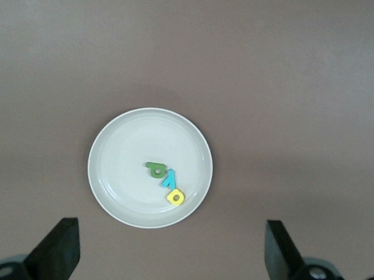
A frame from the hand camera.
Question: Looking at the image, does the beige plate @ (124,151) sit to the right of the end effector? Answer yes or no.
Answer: no

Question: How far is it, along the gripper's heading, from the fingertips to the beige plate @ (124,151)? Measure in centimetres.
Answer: about 35.0 cm

